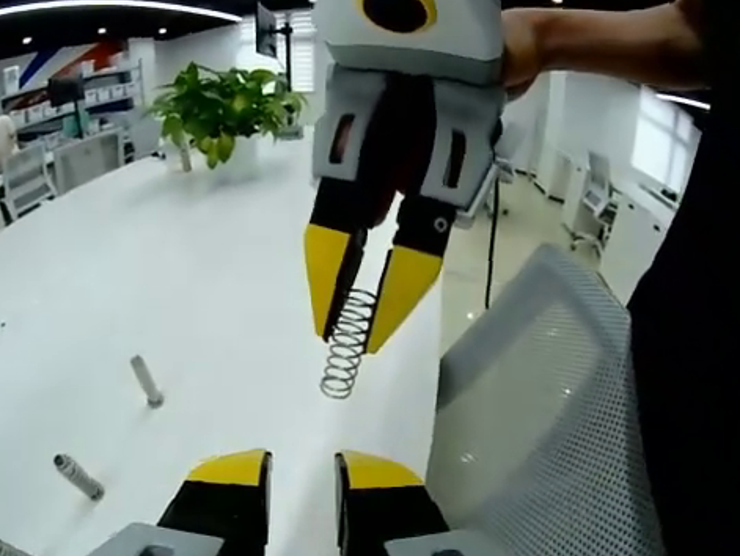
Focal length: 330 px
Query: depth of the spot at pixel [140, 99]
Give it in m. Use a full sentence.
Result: The photo places the spot at pixel [140, 99] at a depth of 4.747 metres.
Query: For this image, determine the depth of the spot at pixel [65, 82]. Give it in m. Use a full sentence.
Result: From the lens, the spot at pixel [65, 82] is about 2.067 metres away.
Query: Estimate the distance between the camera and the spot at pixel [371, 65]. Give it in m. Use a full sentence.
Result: The z-distance from the camera to the spot at pixel [371, 65] is 0.131 metres.
